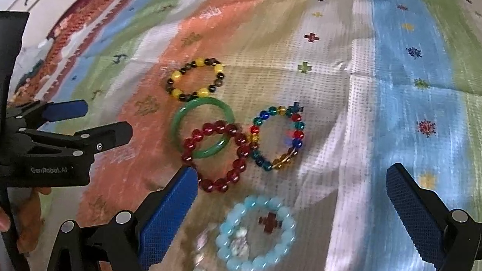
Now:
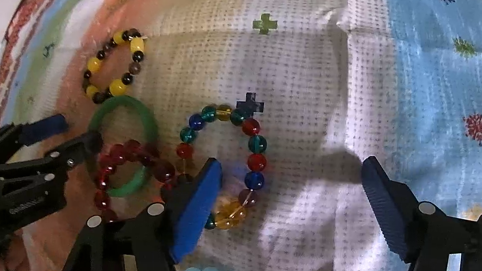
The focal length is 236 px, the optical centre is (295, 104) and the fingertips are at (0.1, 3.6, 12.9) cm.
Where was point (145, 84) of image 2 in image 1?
[225, 93]
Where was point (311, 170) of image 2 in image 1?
[327, 140]
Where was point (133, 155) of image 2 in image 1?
[220, 129]
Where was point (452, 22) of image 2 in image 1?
[416, 69]
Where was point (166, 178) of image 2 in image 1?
[242, 143]
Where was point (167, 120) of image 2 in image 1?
[242, 114]
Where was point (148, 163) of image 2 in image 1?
[231, 134]
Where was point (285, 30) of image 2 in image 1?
[316, 72]
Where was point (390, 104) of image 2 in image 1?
[371, 112]
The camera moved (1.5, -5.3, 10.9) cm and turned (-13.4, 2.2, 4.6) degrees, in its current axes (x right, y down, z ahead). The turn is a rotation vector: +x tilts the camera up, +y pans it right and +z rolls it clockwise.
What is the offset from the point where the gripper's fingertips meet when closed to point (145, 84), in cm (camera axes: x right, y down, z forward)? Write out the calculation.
Same point in image 1: (225, 93)
Lens distortion: too large to triangulate
Depth by eye ≈ 14.4 cm
Right of the camera ≈ -10.7 cm
Down from the camera ≈ -1.4 cm
Offset = (right, down, depth) - fingertips = (-10.7, -1.4, 14.4) - (0.1, 3.6, 12.9) = (-10.8, -5.0, 1.5) cm
Between the fingers? no
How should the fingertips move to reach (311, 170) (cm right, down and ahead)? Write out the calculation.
Same point in image 1: (327, 140)
Lens distortion: small
With the camera's turn undone = (327, 140) rotated by (13.4, -2.2, -4.6) degrees = (318, 82)
Disparity in y = 82 - 170 = -88 px
Pixels from centre = 82 - 104 = -22 px
Depth = (focal length × move down - pixels from centre × move ahead) / disparity = (236 × (-5.3) - (-22) × 10.9) / (-88) = (-1250.8 - (-239.8)) / (-88) = -1011 / (-88) = 11.5 cm
Right of the camera = (x - centre x) × depth / focal length = (311 - 295) × 11.5 / 236 = 0.8 cm
Down from the camera = (y - centre y) × depth / focal length = (170 - 104) × 11.5 / 236 = 3.2 cm
Offset = (right, down, depth) - fingertips = (0.8, 3.2, 11.5) - (0.1, 3.6, 12.9) = (0.7, -0.4, -1.4) cm
Between the fingers? yes
